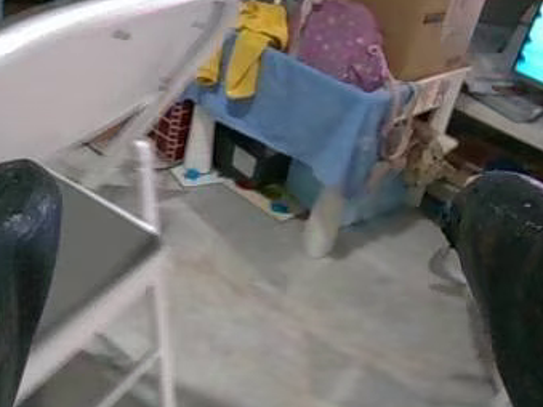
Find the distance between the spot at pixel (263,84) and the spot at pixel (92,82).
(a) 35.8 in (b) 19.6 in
(a) 35.8 in
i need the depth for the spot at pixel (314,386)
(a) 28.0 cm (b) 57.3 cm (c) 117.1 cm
(c) 117.1 cm
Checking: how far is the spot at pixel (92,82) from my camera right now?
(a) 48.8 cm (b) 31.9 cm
(a) 48.8 cm
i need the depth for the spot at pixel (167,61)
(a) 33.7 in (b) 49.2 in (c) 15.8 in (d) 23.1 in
(d) 23.1 in
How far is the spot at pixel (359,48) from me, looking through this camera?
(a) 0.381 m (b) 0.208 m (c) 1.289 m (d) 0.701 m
(c) 1.289 m
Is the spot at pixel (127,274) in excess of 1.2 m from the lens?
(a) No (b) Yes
(a) No
